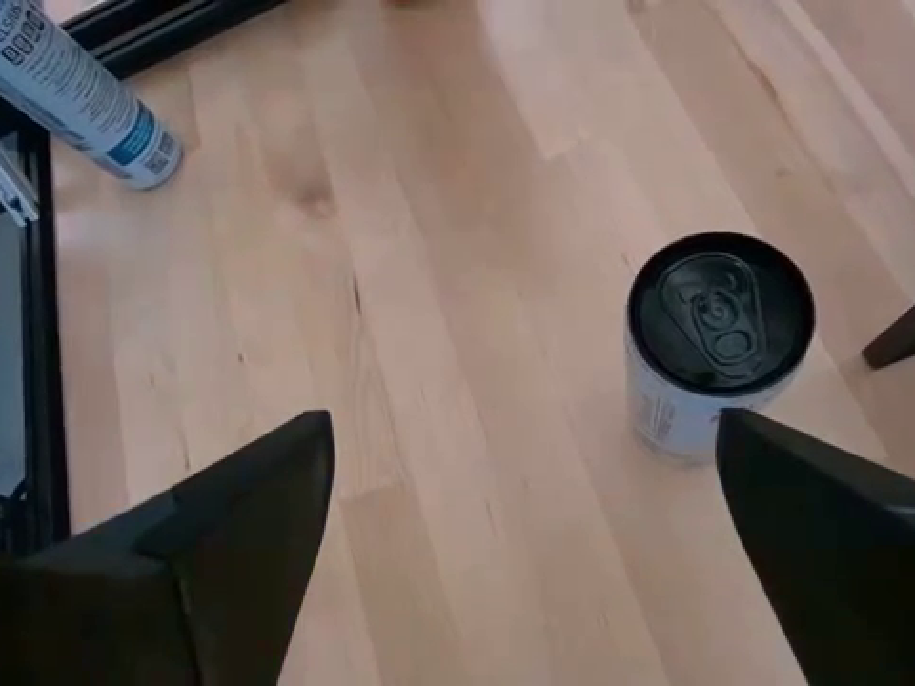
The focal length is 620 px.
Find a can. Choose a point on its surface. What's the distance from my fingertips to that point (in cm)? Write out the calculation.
Where the fingertips would meet: at (527, 444), depth ≈ 10.9 cm
Can: at (719, 298), depth ≈ 19.2 cm
Forward = object depth - fingertip depth = 19.2 - 10.9 = 8.3 cm
Right of the fingertips ≈ 6.8 cm
Down from the fingertips ≈ -3.1 cm
Total distance = sqrt(forward^2 + right^2 + down^2) = sqrt(8.3^2 + 6.8^2 + (-3.1)^2) = 11.2 cm
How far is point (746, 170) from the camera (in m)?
0.365
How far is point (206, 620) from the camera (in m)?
0.064
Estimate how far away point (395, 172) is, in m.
0.427
